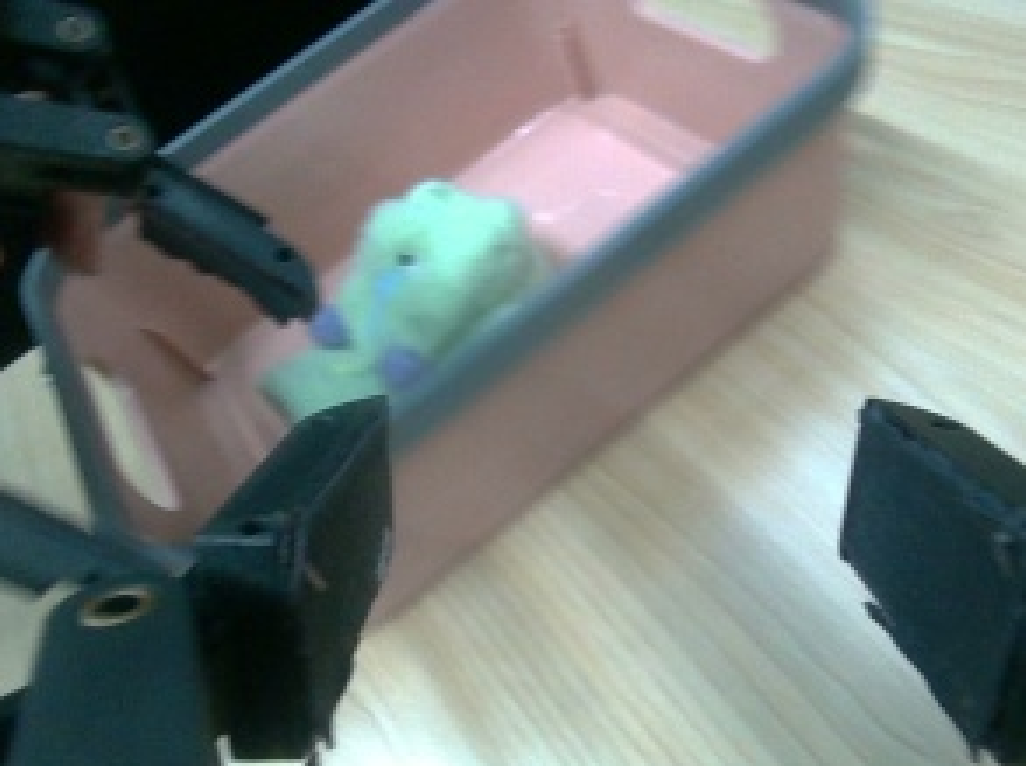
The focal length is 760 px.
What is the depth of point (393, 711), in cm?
24.1
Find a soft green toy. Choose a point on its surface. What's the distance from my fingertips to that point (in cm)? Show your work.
Where the fingertips would meet: pixel (605, 463), depth ≈ 11.2 cm
Soft green toy: pixel (442, 278), depth ≈ 26.1 cm
Forward = object depth - fingertip depth = 26.1 - 11.2 = 14.9 cm
Right of the fingertips ≈ -4.4 cm
Down from the fingertips ≈ -5.5 cm
Total distance = √(forward² + right² + down²) = √(14.9² + (-4.4)² + (-5.5)²) = 16.5 cm
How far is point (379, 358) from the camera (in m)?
0.265
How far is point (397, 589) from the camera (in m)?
0.247
